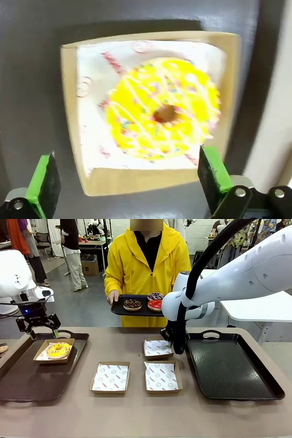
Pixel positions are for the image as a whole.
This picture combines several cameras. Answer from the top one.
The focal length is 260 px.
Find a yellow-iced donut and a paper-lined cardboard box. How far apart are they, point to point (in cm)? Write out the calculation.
Yellow-iced donut: pixel (164, 108), depth ≈ 19.8 cm
Paper-lined cardboard box: pixel (228, 86), depth ≈ 20.8 cm
Offset in the image plane ≈ 5.9 cm
Depth offset = 20.8 - 19.8 = 1.0 cm
Straight-line distance = √(offset in the image plane² + depth offset²) = √(5.9² + 1.0²) = 6.0 cm
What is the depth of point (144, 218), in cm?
29.7
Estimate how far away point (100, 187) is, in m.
0.228
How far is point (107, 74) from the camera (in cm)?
21.1
